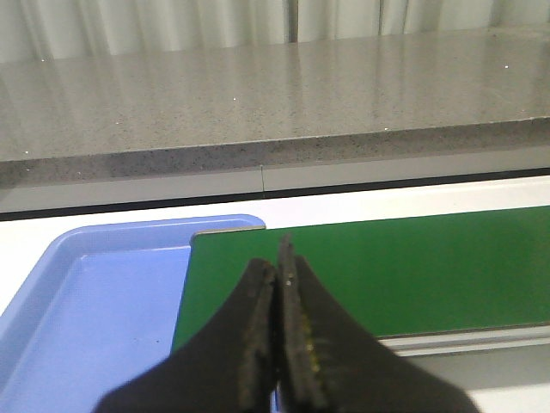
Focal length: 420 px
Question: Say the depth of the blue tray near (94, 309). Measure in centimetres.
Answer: approx. 45.0 centimetres

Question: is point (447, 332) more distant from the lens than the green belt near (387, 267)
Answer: no

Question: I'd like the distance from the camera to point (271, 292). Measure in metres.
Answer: approx. 0.100 metres

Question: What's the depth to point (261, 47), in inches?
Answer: approx. 43.6 inches

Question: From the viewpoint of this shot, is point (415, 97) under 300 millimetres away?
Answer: no

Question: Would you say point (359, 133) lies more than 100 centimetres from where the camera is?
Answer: no

